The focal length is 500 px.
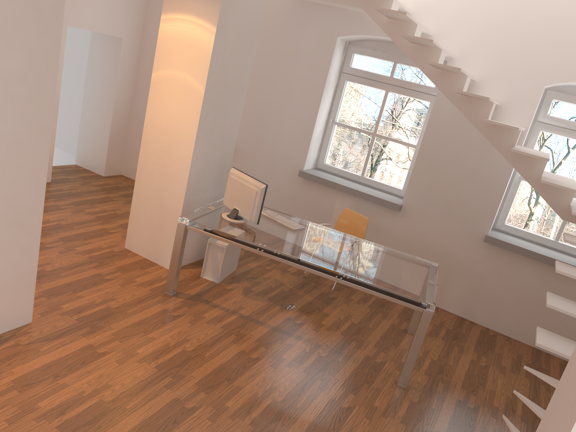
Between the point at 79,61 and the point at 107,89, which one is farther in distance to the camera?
the point at 79,61

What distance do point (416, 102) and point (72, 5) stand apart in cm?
487

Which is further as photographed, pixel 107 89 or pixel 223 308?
pixel 107 89

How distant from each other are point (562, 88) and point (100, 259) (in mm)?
4985

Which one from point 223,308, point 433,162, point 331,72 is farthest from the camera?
point 331,72

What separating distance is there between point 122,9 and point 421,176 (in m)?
4.50

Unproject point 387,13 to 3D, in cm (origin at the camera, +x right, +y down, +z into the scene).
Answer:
(90, -184, 452)

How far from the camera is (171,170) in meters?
4.78

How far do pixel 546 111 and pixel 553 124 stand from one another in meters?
0.15

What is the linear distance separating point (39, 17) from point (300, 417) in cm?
298

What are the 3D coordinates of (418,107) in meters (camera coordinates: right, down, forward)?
(1.98, -1.64, 7.55)

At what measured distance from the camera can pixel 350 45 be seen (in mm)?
6091

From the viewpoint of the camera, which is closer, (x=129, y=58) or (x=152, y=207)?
(x=152, y=207)

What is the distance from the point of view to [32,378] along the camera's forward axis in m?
3.10

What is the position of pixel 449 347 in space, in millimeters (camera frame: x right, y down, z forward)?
(1572, 1281, 4864)

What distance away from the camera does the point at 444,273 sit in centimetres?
566

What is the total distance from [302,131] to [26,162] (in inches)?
143

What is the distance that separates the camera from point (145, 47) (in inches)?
280

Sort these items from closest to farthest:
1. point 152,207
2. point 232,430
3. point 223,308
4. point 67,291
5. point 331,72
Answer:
point 232,430
point 67,291
point 223,308
point 152,207
point 331,72

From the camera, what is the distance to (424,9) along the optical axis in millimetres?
5330

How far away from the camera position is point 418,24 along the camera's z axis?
4779 millimetres

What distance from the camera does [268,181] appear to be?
652 centimetres

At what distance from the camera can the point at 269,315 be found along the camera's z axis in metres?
4.59
